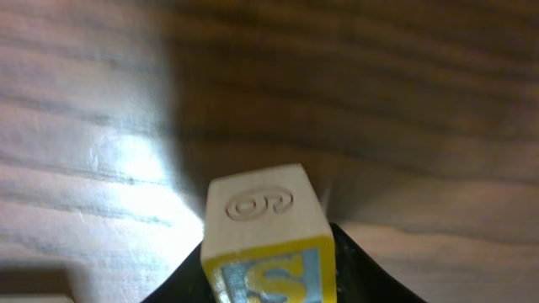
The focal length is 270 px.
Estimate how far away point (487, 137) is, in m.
0.09
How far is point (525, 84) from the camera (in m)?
0.09
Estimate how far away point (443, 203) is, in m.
0.10
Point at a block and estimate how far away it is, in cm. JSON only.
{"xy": [268, 252], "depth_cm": 6.4}
